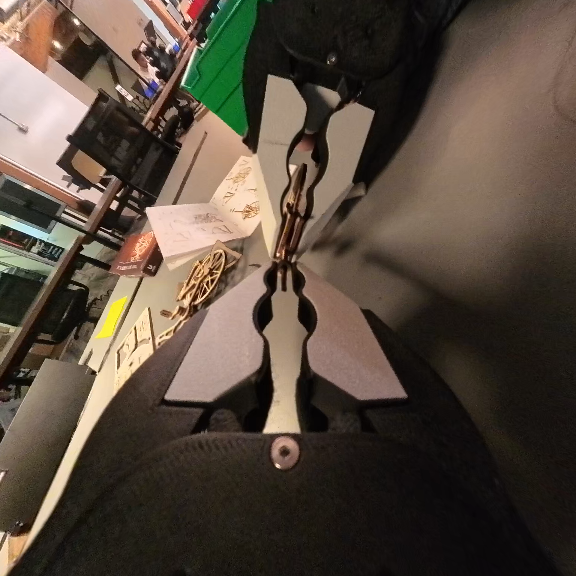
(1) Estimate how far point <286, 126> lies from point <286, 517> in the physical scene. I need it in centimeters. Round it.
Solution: Just about 17 centimeters.
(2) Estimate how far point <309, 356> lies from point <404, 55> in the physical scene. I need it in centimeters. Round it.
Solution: Just about 17 centimeters.
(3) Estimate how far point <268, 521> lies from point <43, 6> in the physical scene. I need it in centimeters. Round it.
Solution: Just about 854 centimeters.
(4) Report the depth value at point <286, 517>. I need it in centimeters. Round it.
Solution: Somewhere near 4 centimeters.
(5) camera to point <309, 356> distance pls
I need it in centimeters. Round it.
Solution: Around 8 centimeters.
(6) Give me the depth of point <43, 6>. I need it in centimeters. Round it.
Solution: Its depth is about 464 centimeters.
